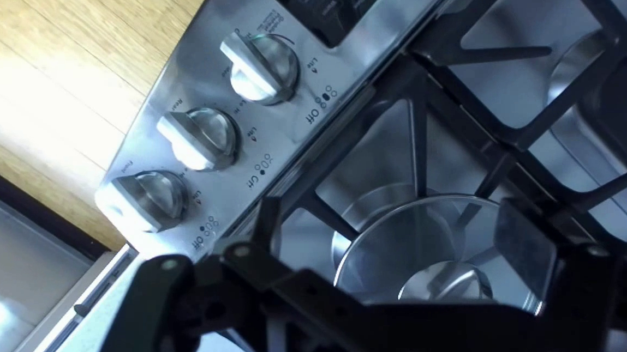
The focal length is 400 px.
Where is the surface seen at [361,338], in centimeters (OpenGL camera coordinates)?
(0.9, -3.0, -7.5)

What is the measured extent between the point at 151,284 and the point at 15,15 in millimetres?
1472

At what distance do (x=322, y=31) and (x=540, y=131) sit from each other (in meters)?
0.18

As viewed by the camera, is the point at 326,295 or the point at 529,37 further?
the point at 529,37

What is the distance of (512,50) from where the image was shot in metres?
0.29

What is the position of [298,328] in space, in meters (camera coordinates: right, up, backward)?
(-0.003, -0.035, -0.091)

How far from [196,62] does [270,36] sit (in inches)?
2.63

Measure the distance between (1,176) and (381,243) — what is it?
149.5 cm

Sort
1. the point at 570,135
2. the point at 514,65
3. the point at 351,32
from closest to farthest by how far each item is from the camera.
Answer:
1. the point at 351,32
2. the point at 514,65
3. the point at 570,135

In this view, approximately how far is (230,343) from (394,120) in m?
0.26

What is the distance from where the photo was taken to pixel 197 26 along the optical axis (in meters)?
0.32

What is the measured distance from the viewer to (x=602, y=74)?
0.961ft

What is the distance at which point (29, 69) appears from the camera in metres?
1.24

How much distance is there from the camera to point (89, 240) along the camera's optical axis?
1.41 metres

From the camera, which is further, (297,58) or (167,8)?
(167,8)

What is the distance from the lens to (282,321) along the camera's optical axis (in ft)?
0.31

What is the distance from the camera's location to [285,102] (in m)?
0.30

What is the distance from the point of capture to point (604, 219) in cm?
35.5

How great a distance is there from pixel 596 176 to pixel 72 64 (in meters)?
1.37

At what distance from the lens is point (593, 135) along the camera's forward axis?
1.169 ft

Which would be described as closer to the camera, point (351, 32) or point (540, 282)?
point (540, 282)

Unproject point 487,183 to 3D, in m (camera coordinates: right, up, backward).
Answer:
(0.136, -0.006, -0.315)

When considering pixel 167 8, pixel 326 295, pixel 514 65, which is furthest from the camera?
pixel 167 8
